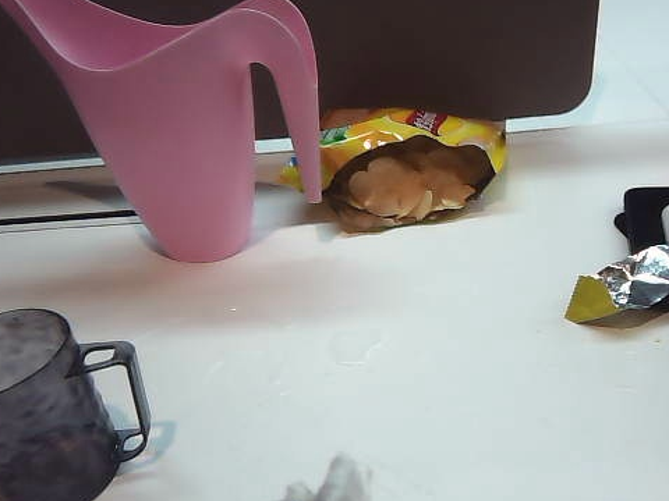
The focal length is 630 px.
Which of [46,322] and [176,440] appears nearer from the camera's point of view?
[46,322]

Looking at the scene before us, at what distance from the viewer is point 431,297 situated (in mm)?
493

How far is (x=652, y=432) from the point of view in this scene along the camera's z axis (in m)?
0.355

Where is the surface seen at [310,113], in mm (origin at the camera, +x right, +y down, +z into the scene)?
(-19, -107, 501)

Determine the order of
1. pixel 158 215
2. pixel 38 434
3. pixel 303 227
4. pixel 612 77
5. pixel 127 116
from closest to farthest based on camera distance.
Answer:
pixel 38 434 < pixel 127 116 < pixel 158 215 < pixel 303 227 < pixel 612 77

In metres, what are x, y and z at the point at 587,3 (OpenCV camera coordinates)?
(0.260, -0.254, 0.650)

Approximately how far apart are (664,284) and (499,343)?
118mm

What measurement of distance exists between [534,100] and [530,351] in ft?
1.246

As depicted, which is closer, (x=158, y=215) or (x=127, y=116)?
(x=127, y=116)

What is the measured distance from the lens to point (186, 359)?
0.470 m

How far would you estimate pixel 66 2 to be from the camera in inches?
21.37

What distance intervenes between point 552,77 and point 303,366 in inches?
17.74

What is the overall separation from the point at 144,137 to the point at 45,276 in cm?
19.2

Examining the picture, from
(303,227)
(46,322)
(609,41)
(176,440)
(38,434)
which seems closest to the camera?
(38,434)

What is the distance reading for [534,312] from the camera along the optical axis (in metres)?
0.461

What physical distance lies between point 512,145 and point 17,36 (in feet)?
1.856

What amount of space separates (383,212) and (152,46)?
0.823 feet

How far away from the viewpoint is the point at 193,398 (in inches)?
17.08

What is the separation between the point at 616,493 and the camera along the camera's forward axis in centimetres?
32.5

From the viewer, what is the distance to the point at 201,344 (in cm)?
48.4

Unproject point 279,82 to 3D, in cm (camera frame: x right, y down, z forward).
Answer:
(-4.2, -12.8, 49.0)

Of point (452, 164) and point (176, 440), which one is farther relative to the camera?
point (452, 164)

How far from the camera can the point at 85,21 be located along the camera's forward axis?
551 millimetres
